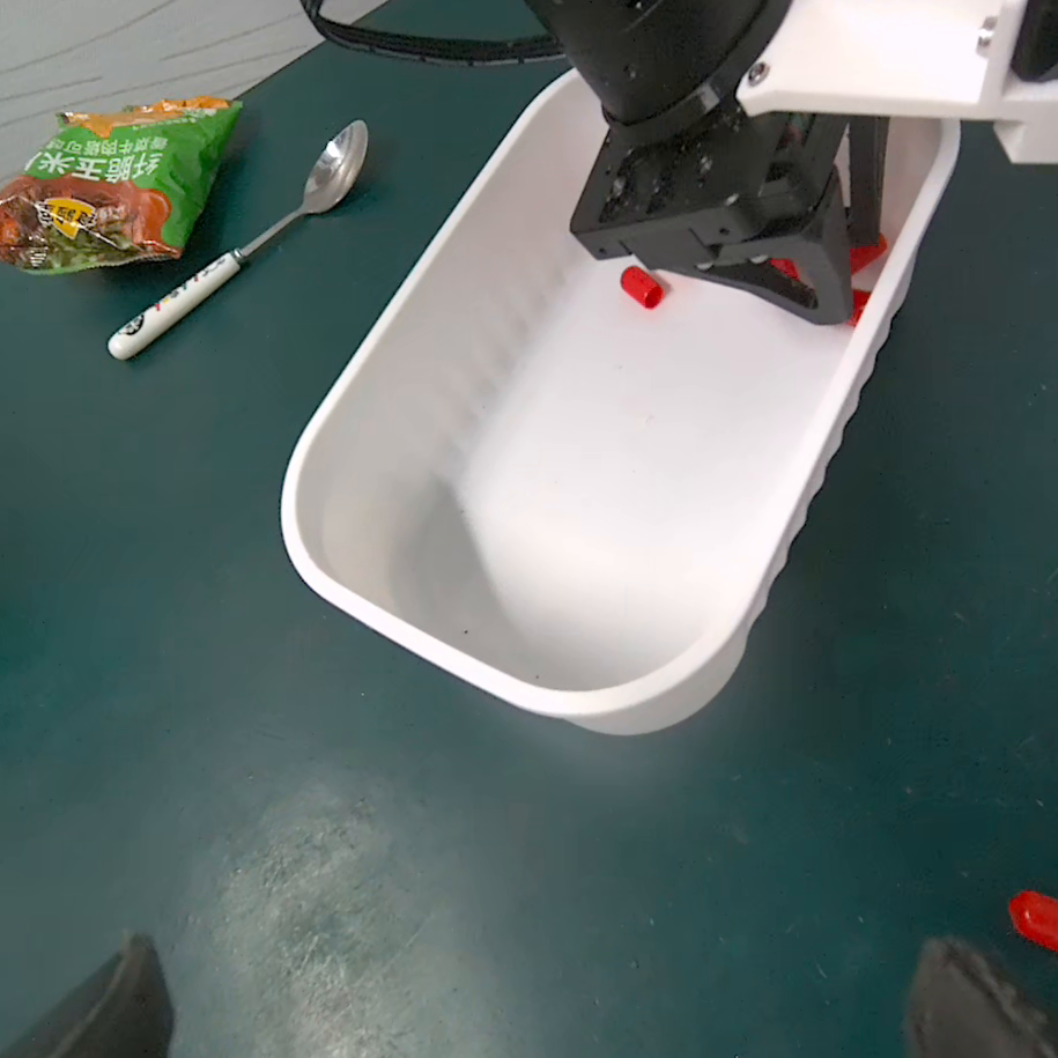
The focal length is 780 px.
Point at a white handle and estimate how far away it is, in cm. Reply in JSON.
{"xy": [164, 315], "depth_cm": 44.1}
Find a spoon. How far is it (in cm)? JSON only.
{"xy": [334, 175], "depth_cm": 44.9}
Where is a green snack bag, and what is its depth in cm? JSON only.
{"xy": [110, 193], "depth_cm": 45.2}
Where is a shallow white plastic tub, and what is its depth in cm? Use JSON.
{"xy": [557, 473], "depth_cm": 32.1}
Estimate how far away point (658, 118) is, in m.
0.22
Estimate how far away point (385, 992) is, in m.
0.25
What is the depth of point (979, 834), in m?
0.22
